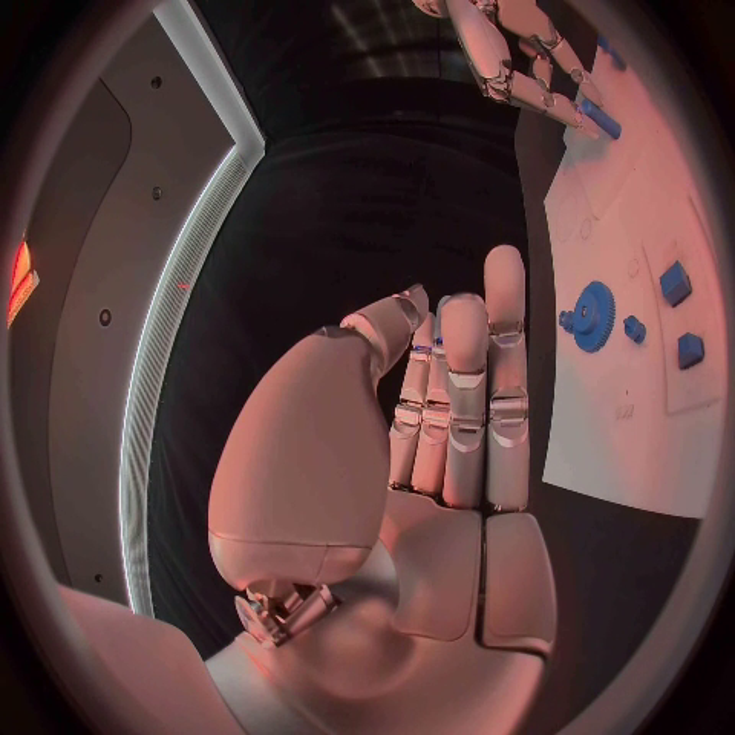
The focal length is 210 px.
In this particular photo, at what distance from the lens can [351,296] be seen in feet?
2.430

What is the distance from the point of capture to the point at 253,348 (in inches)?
31.21

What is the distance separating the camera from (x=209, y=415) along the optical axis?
0.787 m

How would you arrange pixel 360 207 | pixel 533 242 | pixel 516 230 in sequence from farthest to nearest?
pixel 360 207 → pixel 516 230 → pixel 533 242

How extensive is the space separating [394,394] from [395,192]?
718 millimetres

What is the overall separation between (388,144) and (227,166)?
1133 millimetres

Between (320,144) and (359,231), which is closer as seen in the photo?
(359,231)

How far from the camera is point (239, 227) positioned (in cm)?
100.8

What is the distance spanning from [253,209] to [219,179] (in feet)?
1.351

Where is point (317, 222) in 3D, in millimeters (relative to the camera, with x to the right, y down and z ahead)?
(-245, -541, 857)

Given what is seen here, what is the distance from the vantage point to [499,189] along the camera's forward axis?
2.274 feet

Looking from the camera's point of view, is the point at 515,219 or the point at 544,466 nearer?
the point at 544,466

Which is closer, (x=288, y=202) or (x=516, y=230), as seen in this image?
(x=516, y=230)

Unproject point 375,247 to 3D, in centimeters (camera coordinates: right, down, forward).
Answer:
(2.2, -37.9, 76.1)

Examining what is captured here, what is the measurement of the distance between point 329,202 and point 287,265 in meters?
0.325

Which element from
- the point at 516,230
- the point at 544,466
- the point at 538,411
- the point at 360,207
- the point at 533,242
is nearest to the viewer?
the point at 544,466

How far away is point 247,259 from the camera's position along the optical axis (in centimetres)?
91.9

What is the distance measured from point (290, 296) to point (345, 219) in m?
0.363

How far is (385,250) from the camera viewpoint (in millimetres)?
750

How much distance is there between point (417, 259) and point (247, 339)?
0.752 meters

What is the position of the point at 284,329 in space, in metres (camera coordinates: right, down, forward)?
(-0.342, -0.120, 0.775)

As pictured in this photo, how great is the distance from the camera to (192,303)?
0.977m

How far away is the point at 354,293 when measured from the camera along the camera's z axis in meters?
0.740
